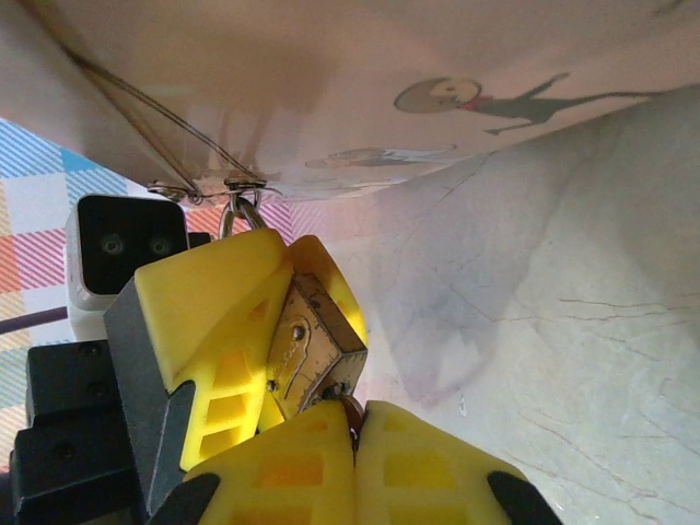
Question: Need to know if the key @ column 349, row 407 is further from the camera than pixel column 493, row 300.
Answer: no

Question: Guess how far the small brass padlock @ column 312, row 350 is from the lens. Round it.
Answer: 10 centimetres or so.

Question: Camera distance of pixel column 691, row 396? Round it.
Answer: 8 centimetres or so.

